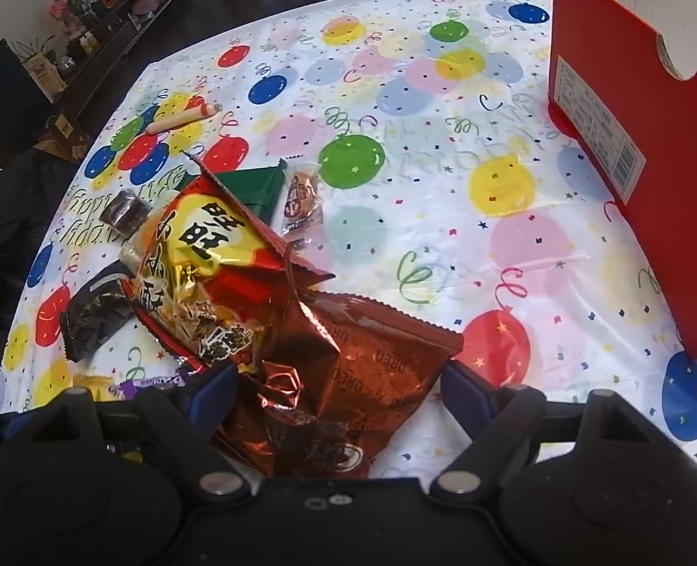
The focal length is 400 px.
Does the camera see the spot at pixel [291, 41] at a greater distance than the spot at pixel [80, 70]?
(A) No (B) Yes

A

What's the camera's distance to the spot at pixel [524, 190]?
(A) 5 centimetres (B) 21 centimetres (C) 11 centimetres

B

How far is the spot at pixel [205, 224] located from the spot at pixel [291, 41]?
(A) 58 centimetres (B) 30 centimetres

B

Find the depth of the spot at pixel [205, 224].
(A) 8 centimetres (B) 11 centimetres (C) 17 centimetres (D) 26 centimetres

C

Distance from camera: which is greater, the spot at pixel [241, 397] or the spot at pixel [621, 238]?
(A) the spot at pixel [241, 397] (B) the spot at pixel [621, 238]

B

The spot at pixel [260, 371] is how far from the camera?
(A) 8 centimetres (B) 25 centimetres (C) 14 centimetres

C

